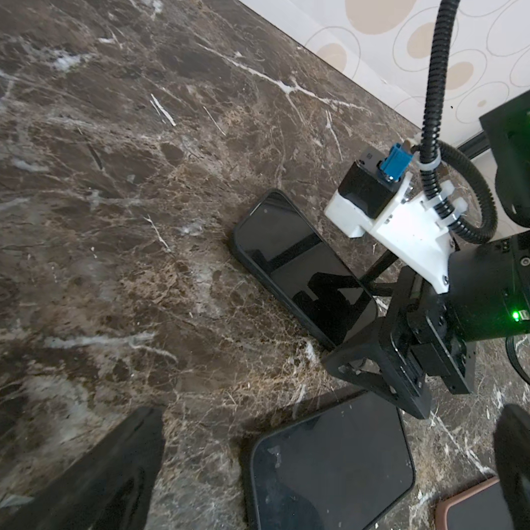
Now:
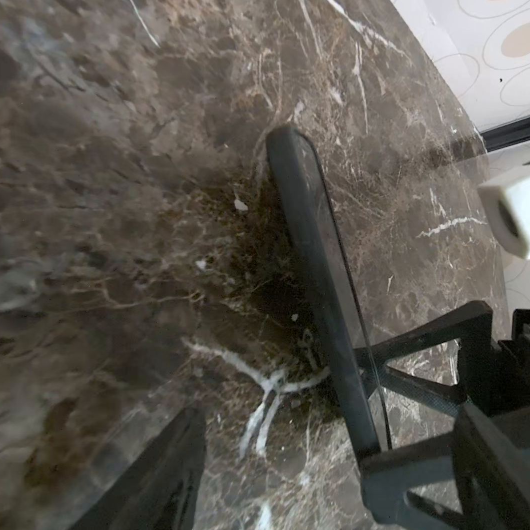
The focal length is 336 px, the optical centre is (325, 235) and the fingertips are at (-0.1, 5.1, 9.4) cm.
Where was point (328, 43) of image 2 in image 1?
[308, 114]
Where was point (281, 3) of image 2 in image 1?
[277, 101]
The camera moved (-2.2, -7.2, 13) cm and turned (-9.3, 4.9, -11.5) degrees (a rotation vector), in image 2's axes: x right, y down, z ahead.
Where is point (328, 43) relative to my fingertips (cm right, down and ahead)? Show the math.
Same point in image 1: (308, 114)
Lens distortion: small, but non-square pixels can throw off triangulation
Depth ~ 22.7 cm
Right of the camera ~ 0.2 cm
Down from the camera ~ -12.1 cm
Offset = (right, down, depth) - fingertips = (0.2, -12.1, 22.7) - (-0.1, 5.1, 9.4) = (0.3, -17.2, 13.3) cm
Is that point where the fingertips would close? no
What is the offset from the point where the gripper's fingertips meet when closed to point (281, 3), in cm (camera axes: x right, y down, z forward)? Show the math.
Same point in image 1: (277, 101)
Lens distortion: small, but non-square pixels can throw off triangulation
Depth ~ 19.2 cm
Right of the camera ~ -2.5 cm
Down from the camera ~ -12.4 cm
Offset = (right, down, depth) - fingertips = (-2.5, -12.4, 19.2) - (-0.1, 5.1, 9.4) = (-2.4, -17.5, 9.8) cm
Is that point where the fingertips would close? no
